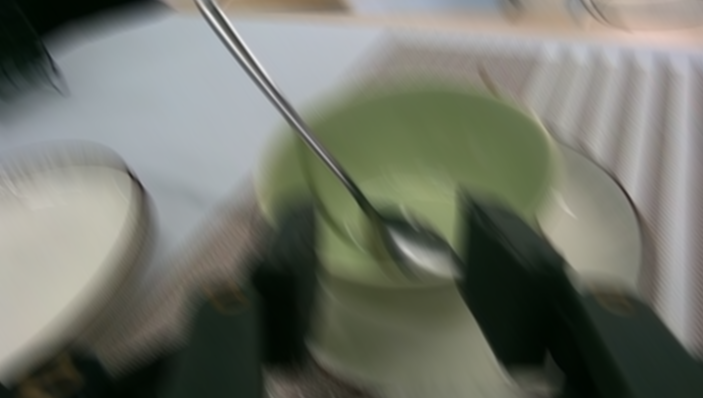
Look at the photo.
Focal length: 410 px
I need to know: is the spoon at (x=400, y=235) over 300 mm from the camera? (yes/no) no
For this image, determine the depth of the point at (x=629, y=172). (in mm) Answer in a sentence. It's roughly 241 mm from the lens.
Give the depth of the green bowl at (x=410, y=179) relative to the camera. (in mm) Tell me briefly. Depth: 229 mm.
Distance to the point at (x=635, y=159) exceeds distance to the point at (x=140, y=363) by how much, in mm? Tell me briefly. 184 mm.
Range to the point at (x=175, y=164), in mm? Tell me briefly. Somewhere near 319 mm.
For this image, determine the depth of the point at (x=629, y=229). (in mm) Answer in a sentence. It's roughly 179 mm from the lens.
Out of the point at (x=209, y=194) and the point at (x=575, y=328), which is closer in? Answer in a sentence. The point at (x=575, y=328) is nearer.
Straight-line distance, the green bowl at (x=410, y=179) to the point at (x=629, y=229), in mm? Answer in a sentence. I'd say 107 mm.
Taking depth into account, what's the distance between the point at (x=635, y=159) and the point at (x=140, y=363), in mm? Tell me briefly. roughly 283 mm
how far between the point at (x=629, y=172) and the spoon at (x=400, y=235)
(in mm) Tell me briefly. Straight line: 162 mm.
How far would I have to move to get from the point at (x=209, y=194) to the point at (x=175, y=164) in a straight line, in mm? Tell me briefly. Around 55 mm.
